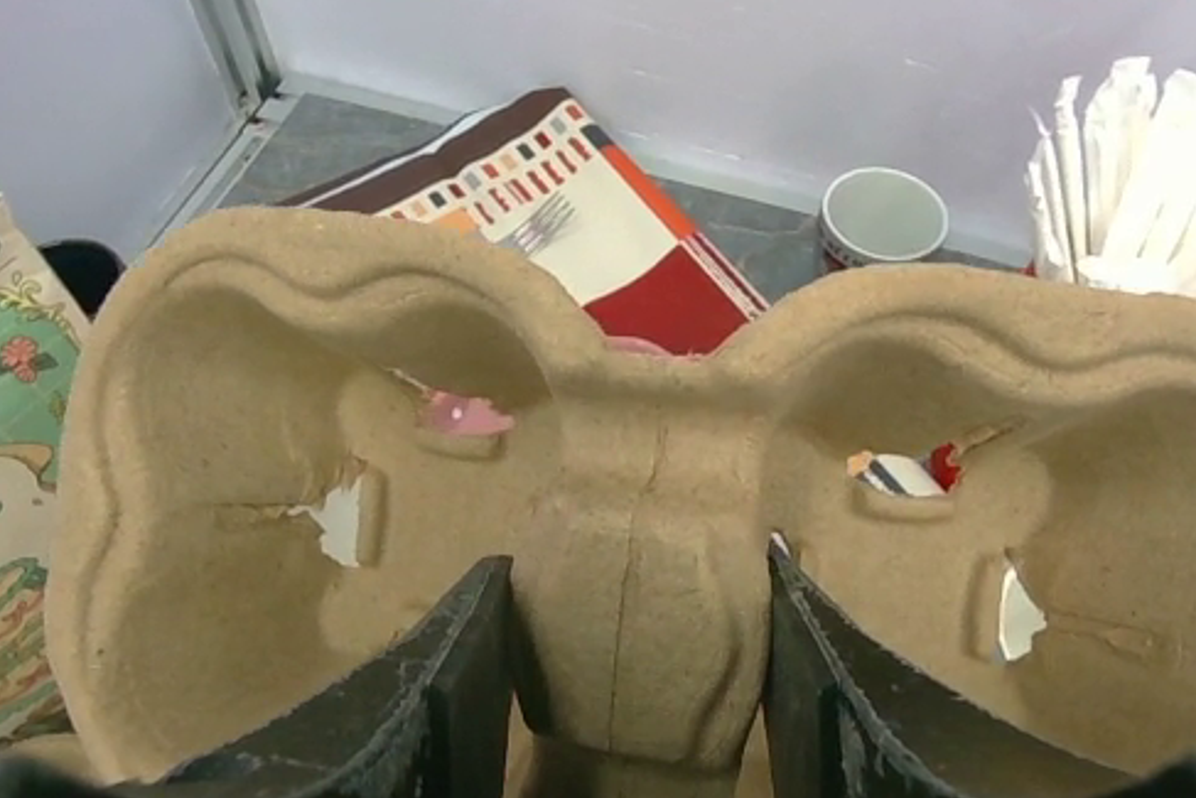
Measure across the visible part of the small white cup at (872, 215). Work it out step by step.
Real span ≈ 7.4 cm
Opposite edges: (819, 221), (947, 208)
Apparent span = √((947 - 819)² + (221 - 208)²) = 129 px
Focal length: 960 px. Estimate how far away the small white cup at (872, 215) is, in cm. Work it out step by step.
Distance from the camera = focal length × real span / apparent span = 960 × 7.4 / 129 = 55.1 cm
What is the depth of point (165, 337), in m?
0.156
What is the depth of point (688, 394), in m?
0.129
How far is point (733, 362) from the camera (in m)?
0.127
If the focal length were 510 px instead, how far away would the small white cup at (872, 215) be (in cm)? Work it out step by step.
Distance from the camera = focal length × real span / apparent span = 510 × 7.4 / 129 = 29.3 cm
